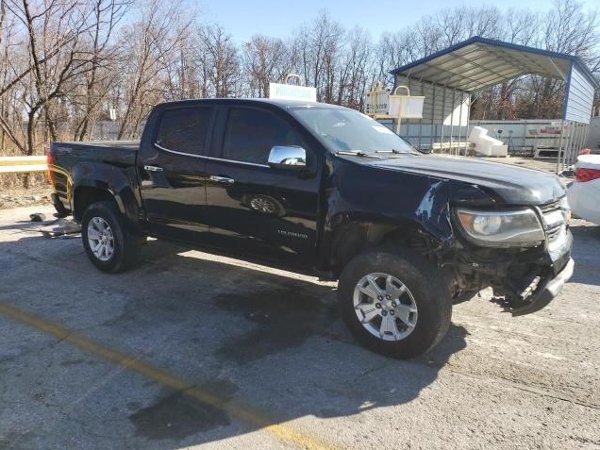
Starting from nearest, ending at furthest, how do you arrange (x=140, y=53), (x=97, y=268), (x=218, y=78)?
1. (x=97, y=268)
2. (x=140, y=53)
3. (x=218, y=78)

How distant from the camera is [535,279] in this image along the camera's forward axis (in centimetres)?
327

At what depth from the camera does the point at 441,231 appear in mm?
3201

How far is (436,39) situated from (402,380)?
6617 cm

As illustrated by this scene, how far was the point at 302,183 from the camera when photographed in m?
3.87

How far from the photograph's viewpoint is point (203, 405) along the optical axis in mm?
3000

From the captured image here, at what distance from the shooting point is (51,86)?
13.3 metres

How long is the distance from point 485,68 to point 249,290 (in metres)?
18.5

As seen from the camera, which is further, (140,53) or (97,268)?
(140,53)

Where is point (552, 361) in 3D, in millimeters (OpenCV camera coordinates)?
(1917, 1039, 3562)

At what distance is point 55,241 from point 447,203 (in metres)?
6.31

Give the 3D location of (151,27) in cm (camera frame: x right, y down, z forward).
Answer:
(-525, -697, 1658)

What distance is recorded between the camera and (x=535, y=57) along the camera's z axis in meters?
15.7

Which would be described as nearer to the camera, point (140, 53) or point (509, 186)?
point (509, 186)

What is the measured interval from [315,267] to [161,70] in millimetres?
15615

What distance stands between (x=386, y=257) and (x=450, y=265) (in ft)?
1.56

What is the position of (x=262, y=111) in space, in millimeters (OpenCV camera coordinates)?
(-343, -1041, 4312)

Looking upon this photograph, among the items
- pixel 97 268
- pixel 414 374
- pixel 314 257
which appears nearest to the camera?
pixel 414 374

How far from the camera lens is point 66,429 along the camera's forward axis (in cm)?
275

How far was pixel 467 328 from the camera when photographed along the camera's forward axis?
13.6 feet

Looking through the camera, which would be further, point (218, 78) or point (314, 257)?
point (218, 78)

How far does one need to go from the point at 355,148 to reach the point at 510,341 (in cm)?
209

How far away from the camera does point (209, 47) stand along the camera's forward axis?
3334 centimetres
